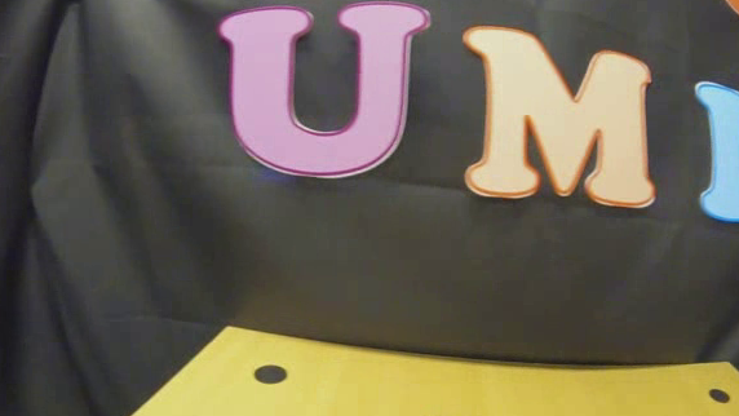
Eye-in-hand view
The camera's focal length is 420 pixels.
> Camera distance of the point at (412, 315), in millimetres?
640
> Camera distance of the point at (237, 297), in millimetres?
666
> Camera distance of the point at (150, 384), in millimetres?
713
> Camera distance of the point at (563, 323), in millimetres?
620
